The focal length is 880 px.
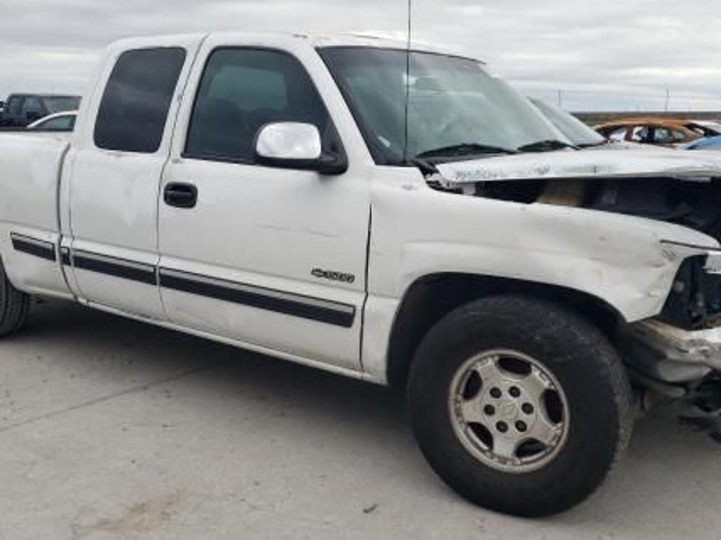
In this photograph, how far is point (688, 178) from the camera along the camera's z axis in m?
3.04

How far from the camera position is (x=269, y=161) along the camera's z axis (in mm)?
3719

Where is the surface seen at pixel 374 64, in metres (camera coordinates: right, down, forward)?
(0.06, -0.94, 4.05)

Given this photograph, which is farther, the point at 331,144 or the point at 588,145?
the point at 588,145

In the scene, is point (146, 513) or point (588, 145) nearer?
point (146, 513)

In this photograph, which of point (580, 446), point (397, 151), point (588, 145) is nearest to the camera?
point (580, 446)

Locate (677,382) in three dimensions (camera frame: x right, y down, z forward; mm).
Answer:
(1143, 404, 3165)

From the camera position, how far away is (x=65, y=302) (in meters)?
6.71

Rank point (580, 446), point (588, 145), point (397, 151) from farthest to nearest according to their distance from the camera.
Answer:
point (588, 145) → point (397, 151) → point (580, 446)

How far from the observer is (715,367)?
3.05 metres

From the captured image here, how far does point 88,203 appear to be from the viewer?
4.77 m

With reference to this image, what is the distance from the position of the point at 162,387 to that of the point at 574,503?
248cm

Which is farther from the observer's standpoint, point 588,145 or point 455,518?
point 588,145

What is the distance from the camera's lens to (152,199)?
4.42m

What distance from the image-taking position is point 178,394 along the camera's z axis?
4.75m

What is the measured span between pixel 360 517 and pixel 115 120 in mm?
2566

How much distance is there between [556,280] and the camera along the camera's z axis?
10.4 ft

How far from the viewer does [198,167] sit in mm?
4241

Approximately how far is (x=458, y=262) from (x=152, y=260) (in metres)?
1.80

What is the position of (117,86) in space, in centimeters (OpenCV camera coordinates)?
(-132, -99, 481)

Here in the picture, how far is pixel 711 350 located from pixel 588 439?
1.73 feet

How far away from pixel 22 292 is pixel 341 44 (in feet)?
9.22

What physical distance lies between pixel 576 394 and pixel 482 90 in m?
1.93
